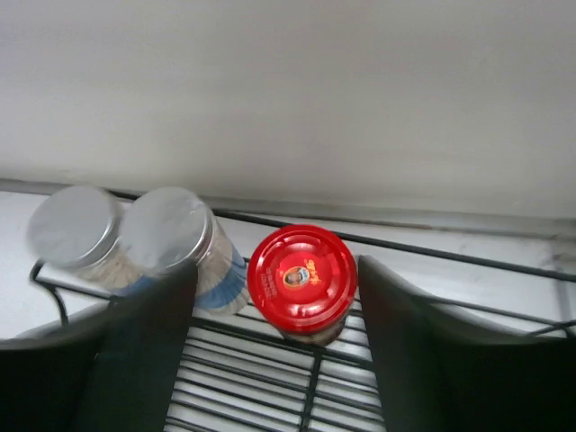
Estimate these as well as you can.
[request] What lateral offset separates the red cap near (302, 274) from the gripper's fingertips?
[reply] It's 1.3 cm to the right.
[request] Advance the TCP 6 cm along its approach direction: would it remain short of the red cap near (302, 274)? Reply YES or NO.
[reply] NO
